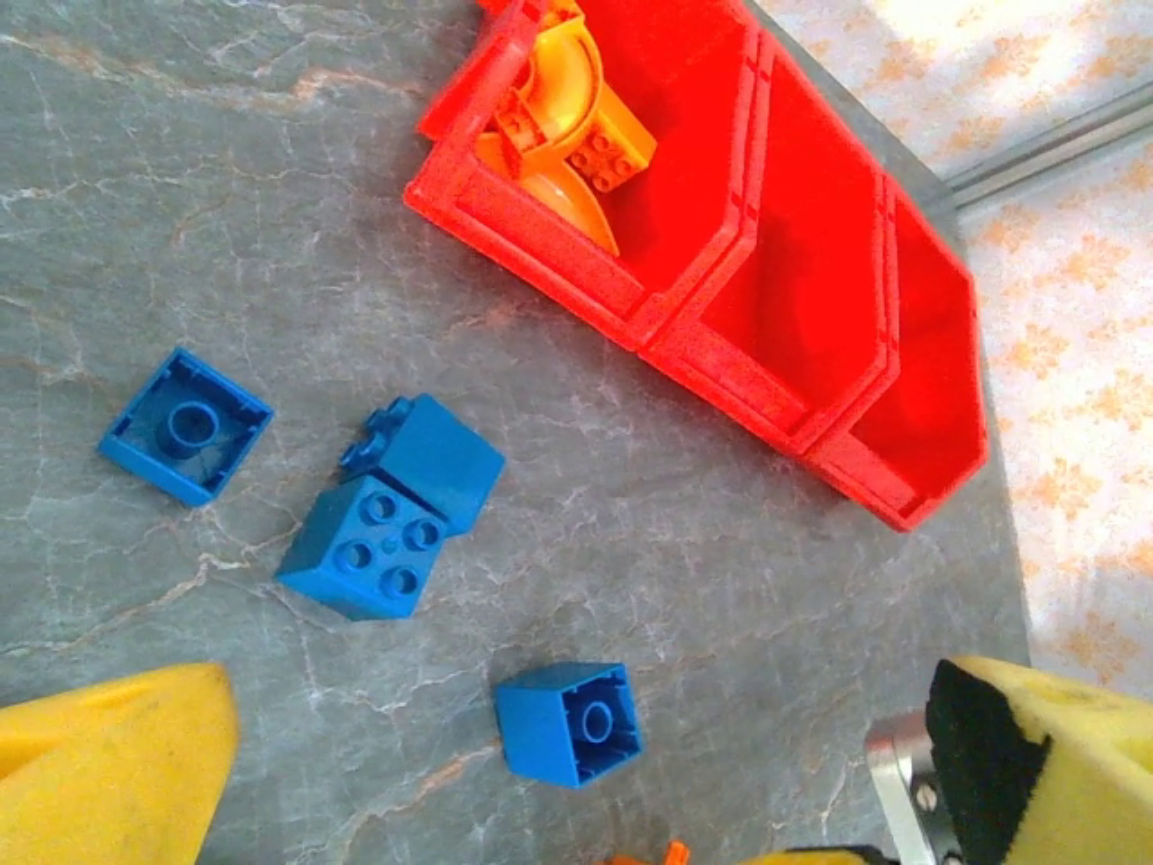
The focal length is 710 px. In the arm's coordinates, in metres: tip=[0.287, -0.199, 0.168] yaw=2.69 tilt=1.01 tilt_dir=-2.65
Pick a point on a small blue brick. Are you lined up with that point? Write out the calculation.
Small blue brick: pixel (190, 427)
Where the gripper would land if it went straight down: (218, 678)
Offset right in the picture: about -0.021 m
Offset up in the picture: about 0.069 m
Picture right, in the arm's axes = (cos(yaw), sin(yaw)) = (cos(2.69), sin(2.69)) = (-0.900, 0.436)
Picture up, in the arm's axes = (-sin(yaw), cos(yaw)) = (-0.436, -0.900)
Move = offset right * picture right + offset up * picture up = -0.021 * (-0.900, 0.436) + 0.069 * (-0.436, -0.900) = (-0.011, -0.071) m
New position = tip + move = (0.287, -0.199) + (-0.011, -0.071) = (0.276, -0.270) m
Distance to move = sqrt((-0.011)^2 + (-0.071)^2) = 0.072 m
Lined up (within 0.02 m)? 0.072 >= 0.02, so no
